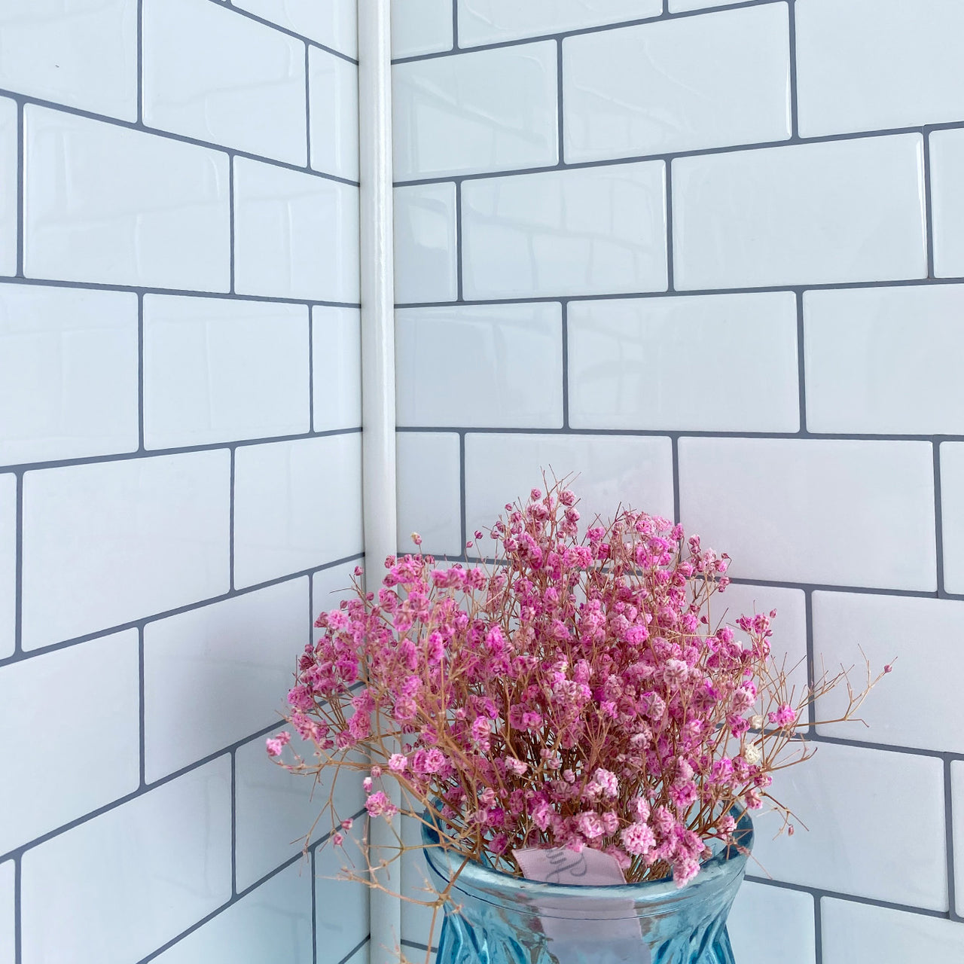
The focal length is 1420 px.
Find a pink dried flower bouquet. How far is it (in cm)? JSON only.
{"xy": [553, 695], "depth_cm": 54.5}
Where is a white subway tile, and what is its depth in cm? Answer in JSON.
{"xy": [800, 215], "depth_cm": 65.7}
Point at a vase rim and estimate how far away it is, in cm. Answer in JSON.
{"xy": [636, 894], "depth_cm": 54.6}
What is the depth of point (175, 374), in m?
0.614
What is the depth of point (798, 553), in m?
0.665
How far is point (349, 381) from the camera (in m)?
0.742
